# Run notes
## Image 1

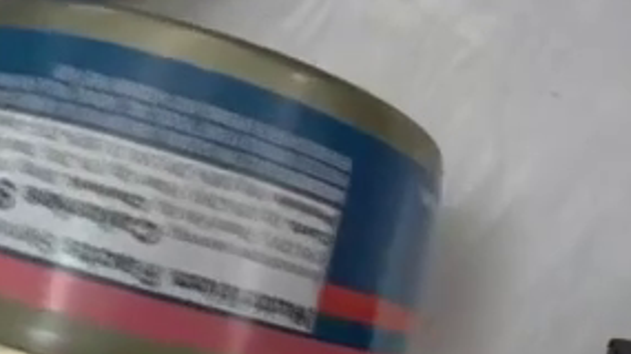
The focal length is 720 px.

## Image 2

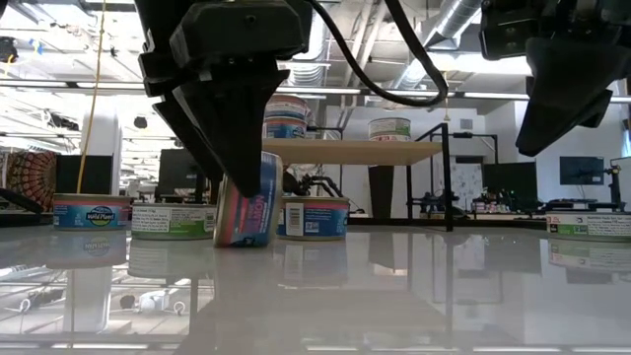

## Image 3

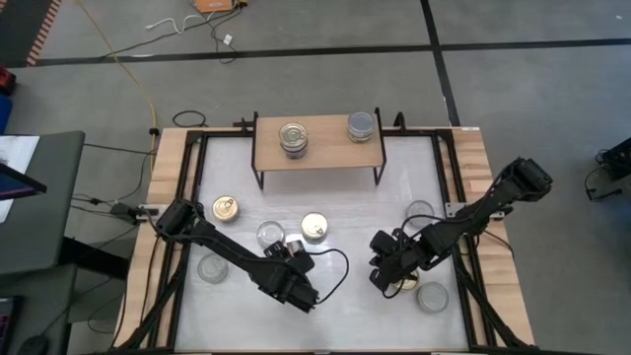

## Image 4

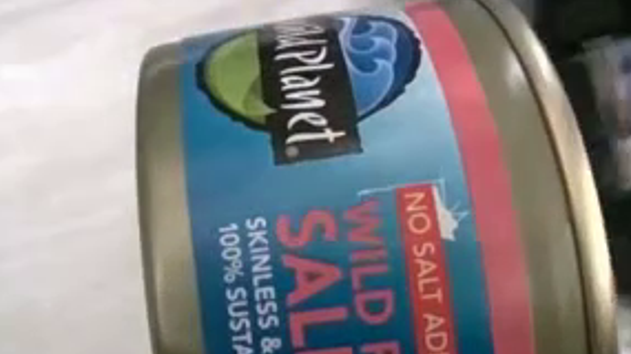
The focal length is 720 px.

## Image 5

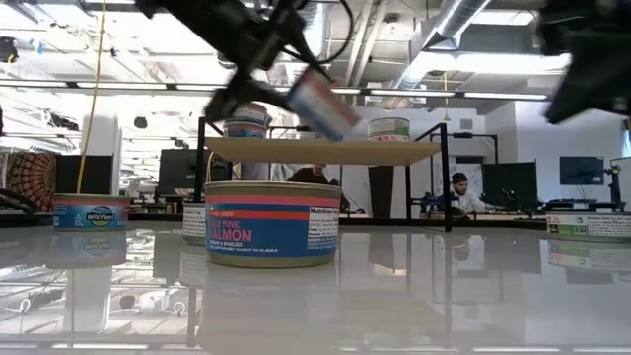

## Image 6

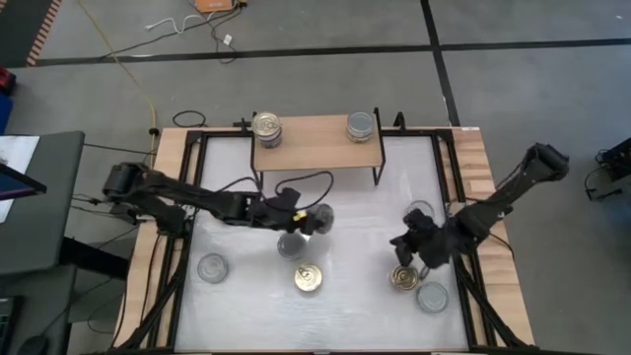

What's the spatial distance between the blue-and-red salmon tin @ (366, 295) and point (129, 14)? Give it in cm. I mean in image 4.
about 23.7cm
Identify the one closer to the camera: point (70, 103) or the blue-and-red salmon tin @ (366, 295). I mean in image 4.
the blue-and-red salmon tin @ (366, 295)
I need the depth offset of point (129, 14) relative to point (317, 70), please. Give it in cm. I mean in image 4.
about 20.1cm
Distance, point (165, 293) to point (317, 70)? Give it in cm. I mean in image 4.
about 3.0cm
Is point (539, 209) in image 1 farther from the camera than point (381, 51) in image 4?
yes
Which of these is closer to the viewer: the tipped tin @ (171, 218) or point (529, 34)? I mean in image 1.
the tipped tin @ (171, 218)
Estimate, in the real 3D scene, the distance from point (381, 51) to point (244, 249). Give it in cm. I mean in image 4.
about 2.8cm
